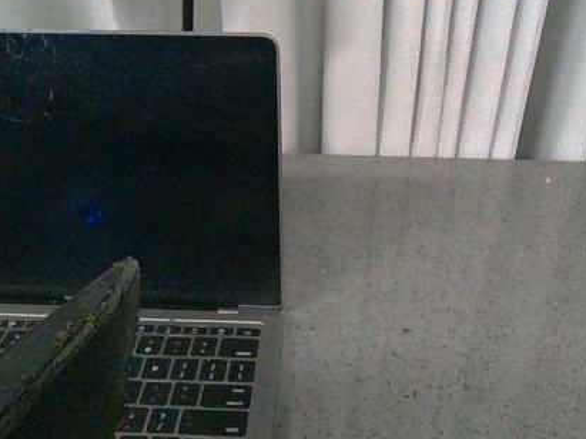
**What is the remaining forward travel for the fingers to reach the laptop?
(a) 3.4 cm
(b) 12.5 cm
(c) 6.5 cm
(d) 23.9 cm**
(d) 23.9 cm

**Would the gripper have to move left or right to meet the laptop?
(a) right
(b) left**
(b) left

